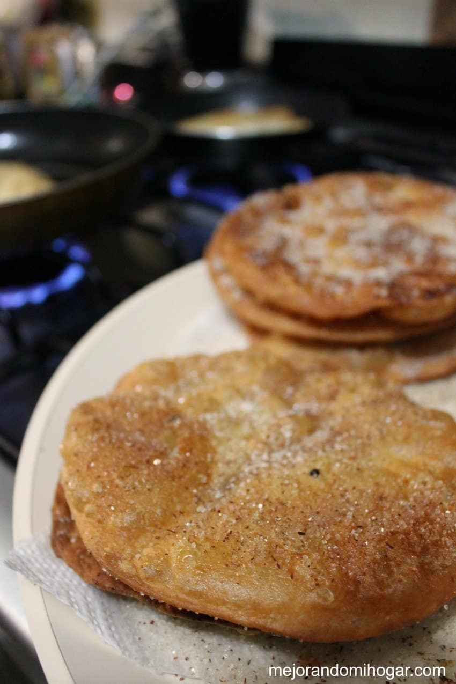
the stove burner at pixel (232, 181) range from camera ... 88.2 cm
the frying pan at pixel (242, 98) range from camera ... 100.2 cm
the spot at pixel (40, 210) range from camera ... 67.0 cm
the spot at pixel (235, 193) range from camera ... 87.6 cm
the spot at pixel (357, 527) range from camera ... 48.2 cm
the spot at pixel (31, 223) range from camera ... 67.3 cm
